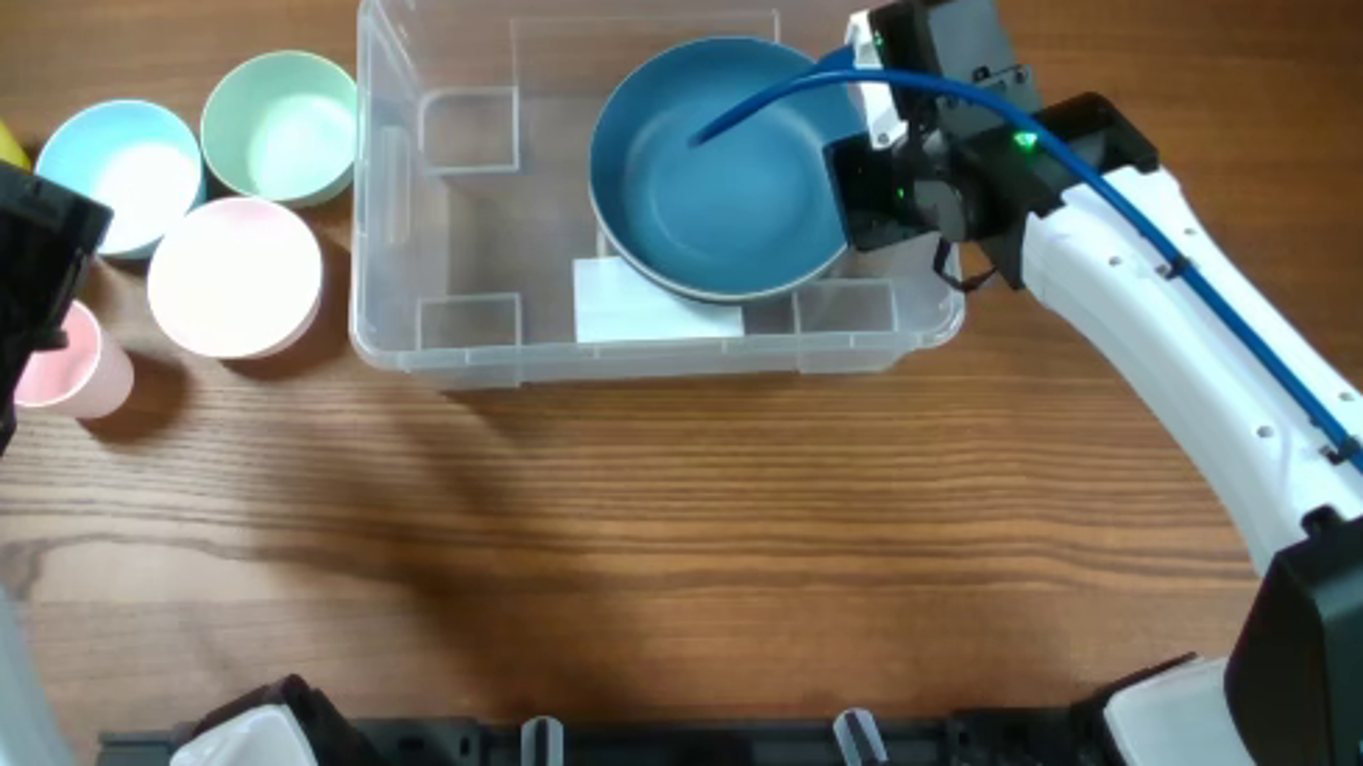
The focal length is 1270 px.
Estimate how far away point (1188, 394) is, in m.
0.49
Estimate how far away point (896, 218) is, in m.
0.74
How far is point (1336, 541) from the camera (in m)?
0.42
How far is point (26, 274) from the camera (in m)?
0.61
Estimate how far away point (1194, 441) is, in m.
0.50
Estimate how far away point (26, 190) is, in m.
0.63
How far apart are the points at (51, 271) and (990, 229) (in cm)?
44.4
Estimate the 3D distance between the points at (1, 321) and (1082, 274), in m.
0.47
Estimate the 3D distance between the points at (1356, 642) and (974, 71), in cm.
30.6
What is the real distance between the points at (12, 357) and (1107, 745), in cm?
59.9
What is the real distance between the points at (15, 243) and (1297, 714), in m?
0.58
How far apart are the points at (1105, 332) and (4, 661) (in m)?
0.43
